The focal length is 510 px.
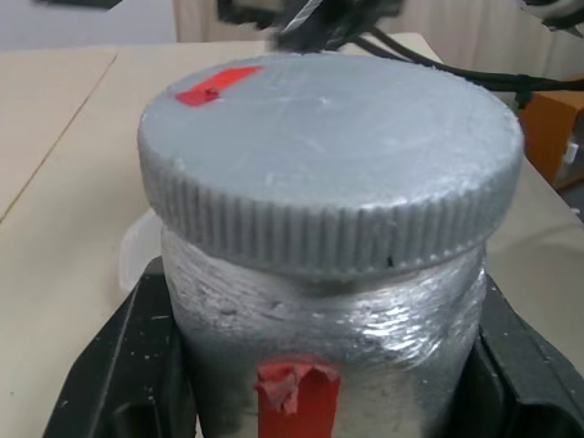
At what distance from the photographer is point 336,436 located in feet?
0.211

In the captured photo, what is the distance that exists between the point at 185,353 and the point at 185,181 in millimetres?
27

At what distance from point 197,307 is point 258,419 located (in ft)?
0.055

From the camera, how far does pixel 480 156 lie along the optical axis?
0.188 ft

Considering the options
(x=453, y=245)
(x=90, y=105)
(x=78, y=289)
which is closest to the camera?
(x=453, y=245)

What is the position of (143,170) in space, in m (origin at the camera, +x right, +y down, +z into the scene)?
(-0.018, -0.006, 0.059)

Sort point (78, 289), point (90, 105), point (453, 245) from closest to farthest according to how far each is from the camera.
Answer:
point (453, 245) < point (78, 289) < point (90, 105)

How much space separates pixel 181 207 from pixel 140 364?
0.021 meters

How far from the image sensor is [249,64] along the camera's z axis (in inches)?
3.01

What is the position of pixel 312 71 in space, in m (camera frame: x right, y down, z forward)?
(0.003, -0.021, 0.074)

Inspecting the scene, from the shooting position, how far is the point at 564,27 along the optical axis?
271 mm

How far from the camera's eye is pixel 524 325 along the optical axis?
7.2cm

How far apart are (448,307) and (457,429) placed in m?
0.024

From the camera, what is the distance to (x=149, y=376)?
0.195 feet

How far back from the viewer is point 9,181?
0.335 m

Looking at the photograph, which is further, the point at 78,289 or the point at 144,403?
the point at 78,289

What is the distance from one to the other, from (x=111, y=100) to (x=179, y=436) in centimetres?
44.0

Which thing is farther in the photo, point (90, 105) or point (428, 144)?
point (90, 105)

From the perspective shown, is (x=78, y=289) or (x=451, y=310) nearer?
(x=451, y=310)

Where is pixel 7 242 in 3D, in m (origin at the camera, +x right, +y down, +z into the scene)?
(-0.165, 0.013, 0.281)

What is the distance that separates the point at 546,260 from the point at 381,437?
0.826 ft

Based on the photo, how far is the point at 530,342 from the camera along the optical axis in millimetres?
69

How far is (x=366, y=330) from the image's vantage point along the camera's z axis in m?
0.057
